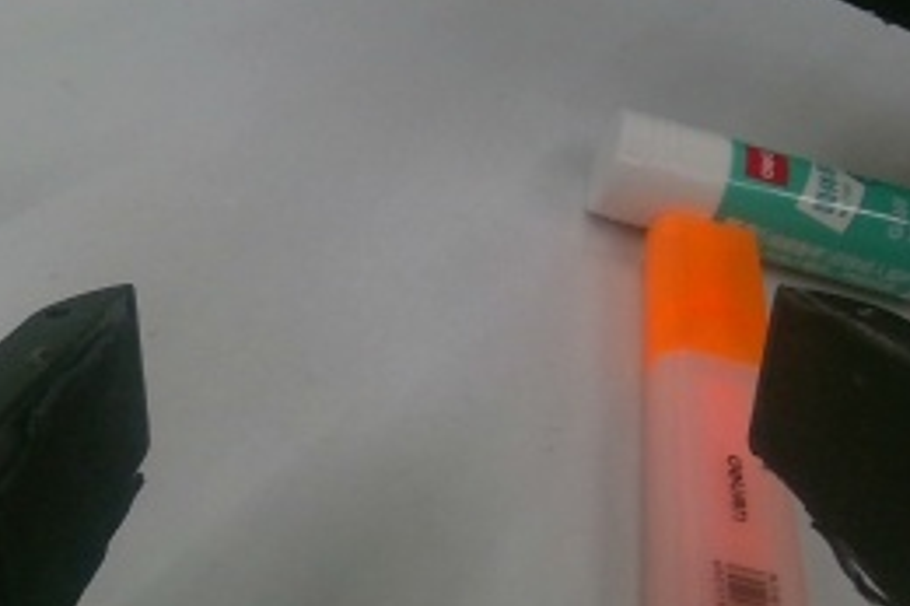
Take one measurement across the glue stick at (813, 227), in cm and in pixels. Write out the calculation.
Physical size ~ 2.3 cm
Endpoints: (802, 268), (829, 170)
Size in pixels = sqrt((829 - 802)**2 + (268 - 170)**2) = 102 px
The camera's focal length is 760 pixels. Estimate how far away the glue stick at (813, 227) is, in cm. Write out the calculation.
Depth = focal length * physical size / size in pixels = 760 * 2.3 / 102 = 17.1 cm
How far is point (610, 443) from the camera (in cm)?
15.2
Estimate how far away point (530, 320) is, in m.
0.169
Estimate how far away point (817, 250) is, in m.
0.175
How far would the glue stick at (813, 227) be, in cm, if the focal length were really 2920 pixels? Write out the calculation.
Depth = focal length * physical size / size in pixels = 2920 * 2.3 / 102 = 65.8 cm
